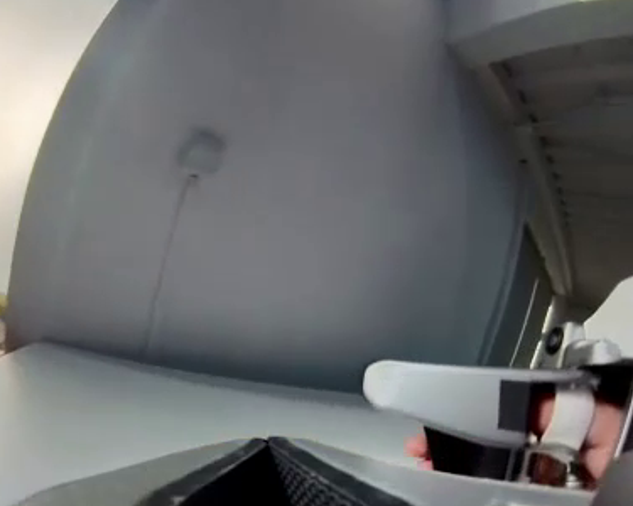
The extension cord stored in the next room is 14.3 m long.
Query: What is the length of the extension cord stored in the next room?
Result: The extension cord is 14.3 m long.
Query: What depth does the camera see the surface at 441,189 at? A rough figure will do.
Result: I'd estimate 111cm.
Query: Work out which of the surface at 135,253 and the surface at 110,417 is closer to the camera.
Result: That would be the surface at 110,417.
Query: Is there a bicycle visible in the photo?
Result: No, there is not.
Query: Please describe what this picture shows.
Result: A large, smooth grey surface with a blurry round spot and a thin line running down from it rises above a pale surface, with a white and black gripper-like device and part of a hand at the lower right.
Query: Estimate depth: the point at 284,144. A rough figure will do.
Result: Roughly 70cm from the viewpoint.
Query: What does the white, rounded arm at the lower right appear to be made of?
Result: It appears to be plastic.
